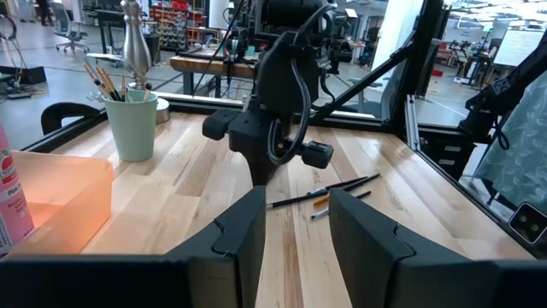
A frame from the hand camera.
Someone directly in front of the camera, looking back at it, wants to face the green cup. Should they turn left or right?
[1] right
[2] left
1
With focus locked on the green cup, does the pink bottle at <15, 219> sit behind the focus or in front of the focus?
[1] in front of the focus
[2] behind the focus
1
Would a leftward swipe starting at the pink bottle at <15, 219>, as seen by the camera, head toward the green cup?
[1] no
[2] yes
1
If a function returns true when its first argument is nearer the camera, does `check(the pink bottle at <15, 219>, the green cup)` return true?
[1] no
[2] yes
2
